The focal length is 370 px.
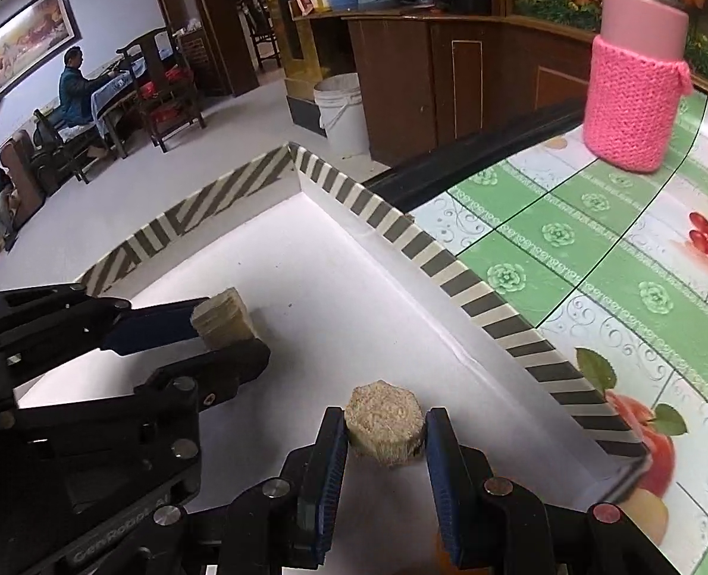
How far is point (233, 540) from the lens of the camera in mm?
57

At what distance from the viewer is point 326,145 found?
6.186ft

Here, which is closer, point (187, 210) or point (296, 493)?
point (296, 493)

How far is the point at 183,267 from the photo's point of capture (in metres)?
0.197

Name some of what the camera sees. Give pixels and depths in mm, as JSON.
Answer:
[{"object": "tray", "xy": [410, 236], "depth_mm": 147}, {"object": "tan octagonal block", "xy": [386, 425], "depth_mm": 108}]

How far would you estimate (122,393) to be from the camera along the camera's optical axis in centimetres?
15.3

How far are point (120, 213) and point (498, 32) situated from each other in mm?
2282

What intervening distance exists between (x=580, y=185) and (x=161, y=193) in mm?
2307

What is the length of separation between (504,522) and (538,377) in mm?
64

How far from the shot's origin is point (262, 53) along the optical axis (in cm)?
363.6

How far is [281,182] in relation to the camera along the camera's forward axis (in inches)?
8.19

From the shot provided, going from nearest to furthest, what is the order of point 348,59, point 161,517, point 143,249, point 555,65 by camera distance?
point 161,517 < point 143,249 < point 555,65 < point 348,59

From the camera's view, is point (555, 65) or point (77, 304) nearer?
point (77, 304)

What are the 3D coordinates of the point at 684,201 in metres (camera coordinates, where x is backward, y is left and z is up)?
(-0.192, -0.251, 0.076)

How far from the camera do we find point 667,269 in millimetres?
157

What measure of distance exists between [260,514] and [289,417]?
0.072 m

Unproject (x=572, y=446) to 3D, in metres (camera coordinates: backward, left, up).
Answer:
(-0.106, -0.078, -0.056)

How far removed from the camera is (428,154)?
25.4 cm
